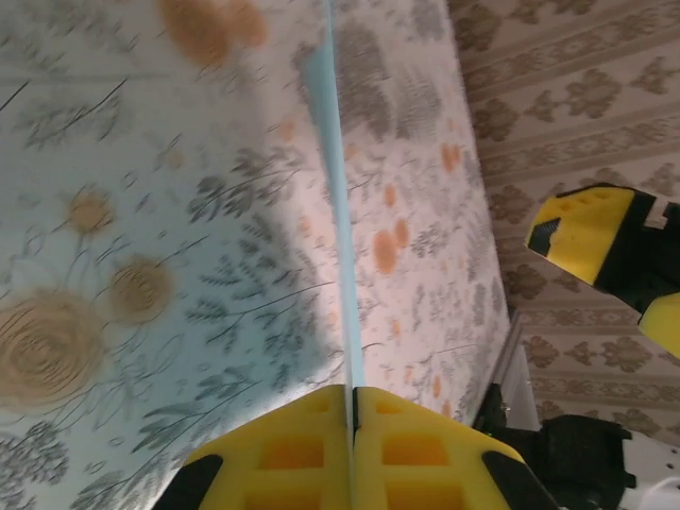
> how far the surface at 462,26 from the surface at 648,366
(Unit: cm) Answer in JSON.
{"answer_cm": 62.3}
> how far the surface at 640,404 from the surface at 55,179
(Unit: cm) Answer in JSON.
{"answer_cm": 86.4}
> how far the surface at 273,361 from the surface at 17,24
(Unit: cm) Answer in JSON.
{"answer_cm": 18.9}
> Report the depth value at the surface at 462,26. (Unit: cm) Answer in JSON.
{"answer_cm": 64.2}
> What's the camera depth reading for the surface at 273,361 in cm? Answer in JSON.
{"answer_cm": 24.1}
> what depth is the surface at 648,366 at
(Unit: cm) Answer in JSON.
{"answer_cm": 66.8}
